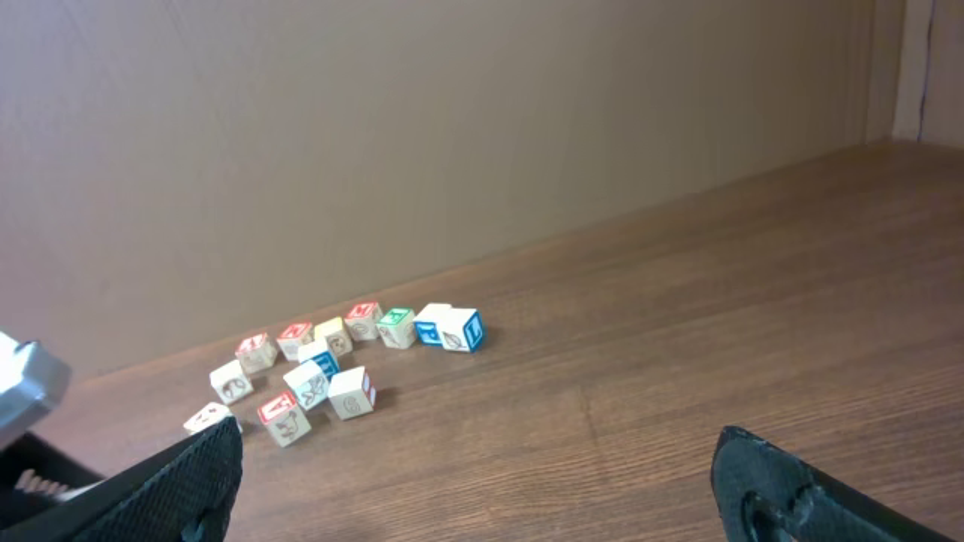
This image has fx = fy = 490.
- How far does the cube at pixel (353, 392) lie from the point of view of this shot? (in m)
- 0.408 metres
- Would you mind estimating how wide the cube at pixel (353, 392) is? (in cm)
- 3.7 centimetres
